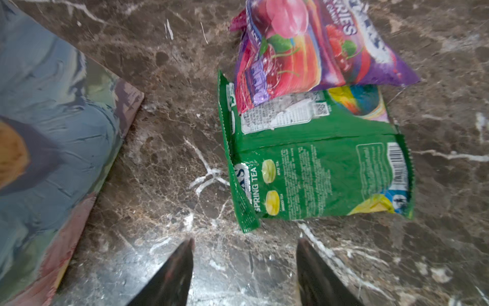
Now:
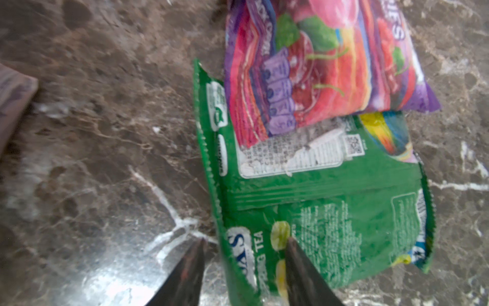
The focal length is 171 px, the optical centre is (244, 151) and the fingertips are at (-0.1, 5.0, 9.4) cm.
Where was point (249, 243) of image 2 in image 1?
[247, 175]
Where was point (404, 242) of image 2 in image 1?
[373, 181]
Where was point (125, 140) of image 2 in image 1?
[182, 122]
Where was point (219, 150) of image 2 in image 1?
[231, 120]
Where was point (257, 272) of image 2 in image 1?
[252, 196]
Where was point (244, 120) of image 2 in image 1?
[240, 98]
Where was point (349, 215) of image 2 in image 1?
[317, 155]
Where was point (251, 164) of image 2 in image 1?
[249, 125]
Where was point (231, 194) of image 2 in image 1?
[237, 144]
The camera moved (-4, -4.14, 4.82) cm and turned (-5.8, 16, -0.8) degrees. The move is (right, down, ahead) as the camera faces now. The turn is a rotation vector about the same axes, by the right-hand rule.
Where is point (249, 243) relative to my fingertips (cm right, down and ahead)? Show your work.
Match in image 1: (247, 175)
Lens distortion: small
With the camera's turn undone = (247, 175) rotated by (5.8, -16, 0.8) degrees = (198, 158)
Disparity in y = 158 - 243 = -85 px
Pixels from centre = 158 - 151 = 7 px
Depth = (focal length · move down - pixels from centre · move ahead) / disparity = (171 · (-4.14) - 7 · 4.82) / (-85) = (-707.94 - 33.74) / (-85) = -741.68 / (-85) = 8.7 cm
Right of the camera ≈ 0.2 cm
Down from the camera ≈ 4.4 cm
From the fingertips = (right, down, depth) - fingertips = (0.2, 4.4, 8.7) - (-0.1, 5.0, 9.4) = (0.3, -0.6, -0.7) cm
Would the fingertips close on that exact spot? yes
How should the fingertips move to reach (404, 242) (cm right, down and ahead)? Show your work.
Match in image 1: (373, 181)
Lens distortion: small
With the camera's turn undone = (373, 181) rotated by (5.8, -16, 0.8) degrees = (309, 162)
Disparity in x = 309 - 404 = -95 px
Pixels from centre = 309 - 244 = 65 px
Depth = (focal length · move right - pixels from centre · move ahead) / disparity = (171 · (-4) - 65 · 4.82) / (-95) = (-684 - 313.3) / (-95) = -997.3 / (-95) = 10.5 cm
Right of the camera ≈ 9.8 cm
Down from the camera ≈ 5.2 cm
From the fingertips = (right, down, depth) - fingertips = (9.8, 5.2, 10.5) - (-0.1, 5.0, 9.4) = (9.9, 0.2, 1.1) cm
Would the fingertips close on that exact spot? no
